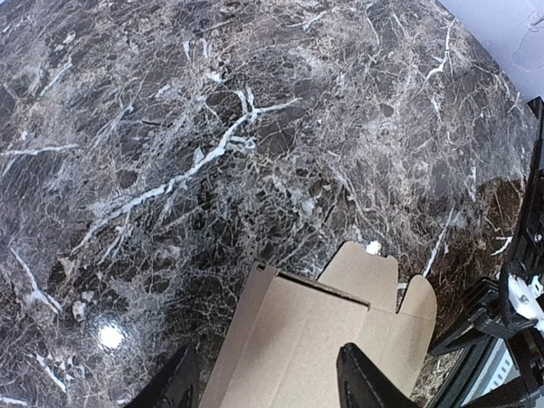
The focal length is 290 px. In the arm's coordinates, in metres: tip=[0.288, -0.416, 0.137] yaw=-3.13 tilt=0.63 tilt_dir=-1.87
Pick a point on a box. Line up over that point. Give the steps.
Box: pixel (291, 325)
Spot straight below the gripper: (257, 338)
Error right in the picture: about 0.016 m
Error up in the picture: about 0.006 m
Picture right, in the arm's axes = (cos(yaw), sin(yaw)) = (cos(-3.13), sin(-3.13)) = (-1.000, -0.012)
Picture up, in the arm's axes = (-sin(yaw), cos(yaw)) = (0.012, -1.000)
Move = error right * picture right + error up * picture up = 0.016 * (-1.000, -0.012) + 0.006 * (0.012, -1.000) = (-0.016, -0.006) m
New position = tip + move = (0.288, -0.416) + (-0.016, -0.006) = (0.272, -0.422) m
Length of the move = sqrt((-0.016)^2 + (-0.006)^2) = 0.017 m
Lined up already (within 0.02 m)? 0.017 < 0.02, so yes
